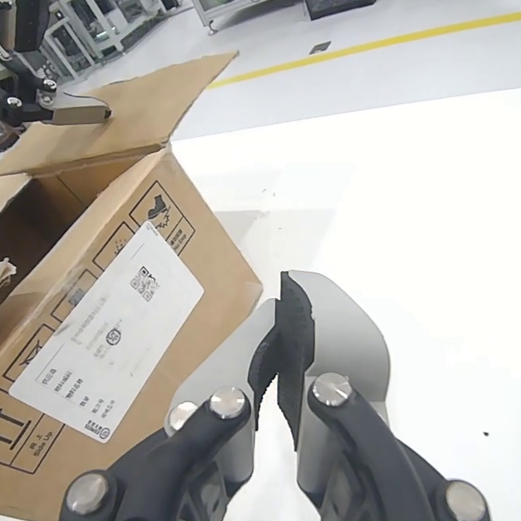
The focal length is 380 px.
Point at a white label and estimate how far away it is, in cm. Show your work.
Location: (92, 370)
Edges: (55, 418), (175, 253)
Apparent size = √((175 − 55)² + (418 − 253)²) = 204 px
True size ≈ 13.0 cm
Distance = focal length × true size ÷ apparent size = 380 × 13.0 ÷ 204 = 24.2 cm
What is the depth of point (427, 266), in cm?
31.1
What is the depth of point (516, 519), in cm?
19.3
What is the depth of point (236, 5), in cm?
305.5
